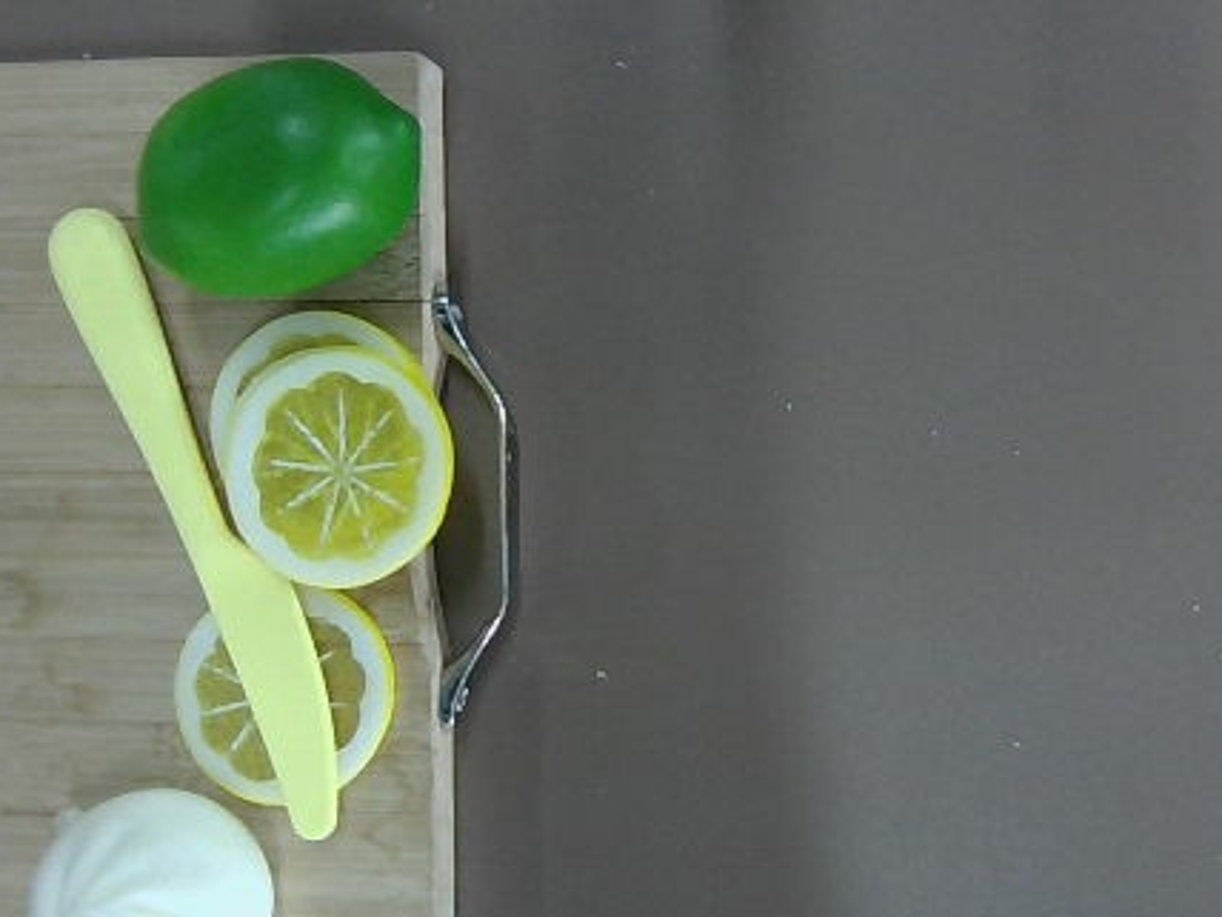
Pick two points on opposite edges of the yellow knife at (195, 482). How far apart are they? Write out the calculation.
Physical size ≈ 16.7 cm
Edges: (78, 213), (336, 805)
Size in the image = √((336 - 78)² + (805 - 213)²) = 646 px
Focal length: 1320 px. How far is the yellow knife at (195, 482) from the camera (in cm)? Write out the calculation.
Depth = focal length × physical size / size in the image = 1320 × 16.7 / 646 = 34.1 cm
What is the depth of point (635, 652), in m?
0.356
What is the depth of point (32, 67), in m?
0.350
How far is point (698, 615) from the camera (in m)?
0.355
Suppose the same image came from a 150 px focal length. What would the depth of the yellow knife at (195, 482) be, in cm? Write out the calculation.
Depth = focal length × physical size / size in the image = 150 × 16.7 / 646 = 3.9 cm
